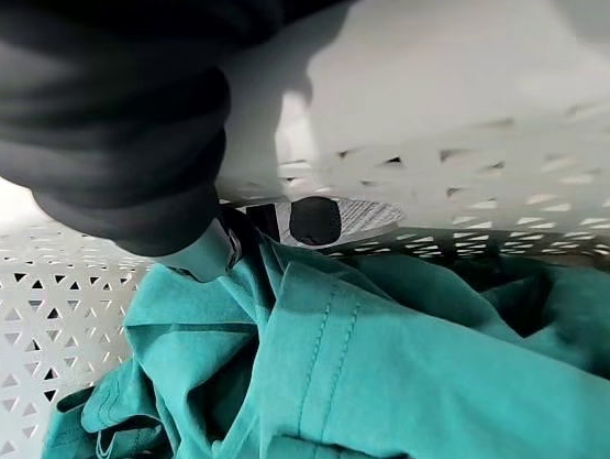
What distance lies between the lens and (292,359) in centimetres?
8.8

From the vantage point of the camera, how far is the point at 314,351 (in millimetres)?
88

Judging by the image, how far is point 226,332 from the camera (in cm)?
12.4

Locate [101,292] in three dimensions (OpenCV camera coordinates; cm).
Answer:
(-11.8, 3.6, 19.2)

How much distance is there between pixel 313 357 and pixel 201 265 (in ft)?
0.12

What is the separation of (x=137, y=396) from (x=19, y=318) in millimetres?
76

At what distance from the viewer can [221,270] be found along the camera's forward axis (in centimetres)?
9.2

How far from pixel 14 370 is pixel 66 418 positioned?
1.37 inches

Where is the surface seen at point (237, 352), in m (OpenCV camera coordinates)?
(-0.026, 0.048, 0.131)

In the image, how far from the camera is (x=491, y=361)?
3.41 inches

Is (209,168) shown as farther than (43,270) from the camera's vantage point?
No

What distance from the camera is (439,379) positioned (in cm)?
8.5

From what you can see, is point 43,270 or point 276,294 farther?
point 43,270

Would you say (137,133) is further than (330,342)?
No

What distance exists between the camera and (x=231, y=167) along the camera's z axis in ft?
0.26

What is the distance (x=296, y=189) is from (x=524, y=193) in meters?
0.06

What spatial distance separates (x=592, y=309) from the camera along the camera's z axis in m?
0.12

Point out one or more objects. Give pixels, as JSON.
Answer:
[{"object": "teal garment", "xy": [384, 381]}]
